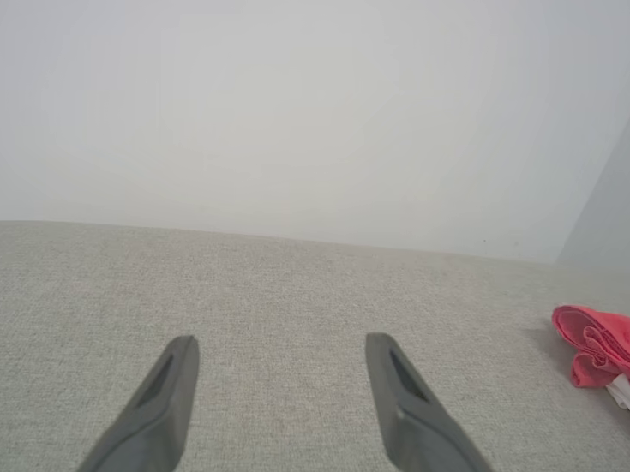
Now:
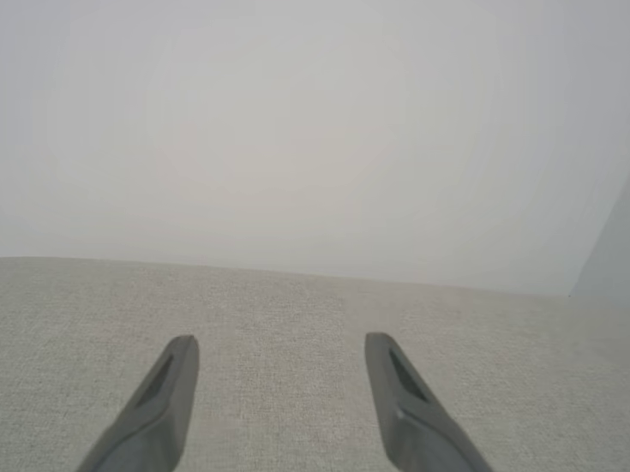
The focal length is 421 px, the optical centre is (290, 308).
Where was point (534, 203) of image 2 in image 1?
[521, 173]
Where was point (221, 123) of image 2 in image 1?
[210, 87]
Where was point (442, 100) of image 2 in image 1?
[433, 66]
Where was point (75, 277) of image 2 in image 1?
[65, 239]
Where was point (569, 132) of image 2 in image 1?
[558, 101]
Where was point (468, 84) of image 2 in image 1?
[459, 50]
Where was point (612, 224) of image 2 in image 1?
[597, 195]
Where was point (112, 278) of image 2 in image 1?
[103, 240]
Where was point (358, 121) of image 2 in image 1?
[349, 86]
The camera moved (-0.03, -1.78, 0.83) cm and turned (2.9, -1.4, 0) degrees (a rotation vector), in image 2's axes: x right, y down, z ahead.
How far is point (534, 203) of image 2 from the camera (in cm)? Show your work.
Same point in image 1: (521, 173)
Lens distortion: small
With the camera's turn undone = (521, 173) rotated by (-2.9, 1.4, 0) degrees = (531, 194)
Shift in y = 194 - 203 = -9 px, too small to triangulate
Depth ≈ 69.7 cm
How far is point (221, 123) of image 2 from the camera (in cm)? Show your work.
Same point in image 1: (210, 87)
Lens distortion: small
With the camera's turn undone = (210, 87) rotated by (-2.9, 1.4, 0) degrees = (222, 114)
Shift in y = 114 - 123 = -9 px, too small to triangulate
Depth ≈ 59.7 cm
